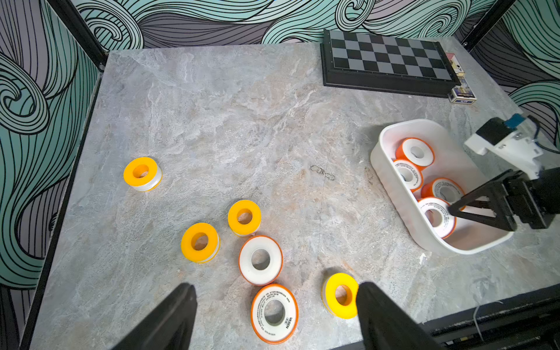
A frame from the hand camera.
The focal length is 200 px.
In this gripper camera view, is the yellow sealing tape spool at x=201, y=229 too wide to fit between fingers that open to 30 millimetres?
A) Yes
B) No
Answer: A
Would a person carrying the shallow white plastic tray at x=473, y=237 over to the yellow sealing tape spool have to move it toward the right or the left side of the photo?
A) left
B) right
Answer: A
